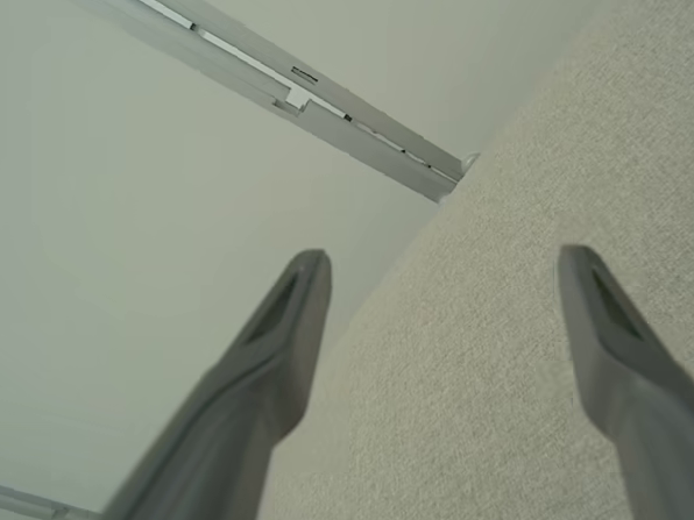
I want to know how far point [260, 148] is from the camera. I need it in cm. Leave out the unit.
77.4
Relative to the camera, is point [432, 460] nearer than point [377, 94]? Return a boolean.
true
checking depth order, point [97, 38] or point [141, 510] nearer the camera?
point [141, 510]
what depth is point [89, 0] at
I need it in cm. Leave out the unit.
66.4
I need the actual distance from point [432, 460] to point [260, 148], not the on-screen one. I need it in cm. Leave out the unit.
56.0
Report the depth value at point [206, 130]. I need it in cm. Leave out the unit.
76.1
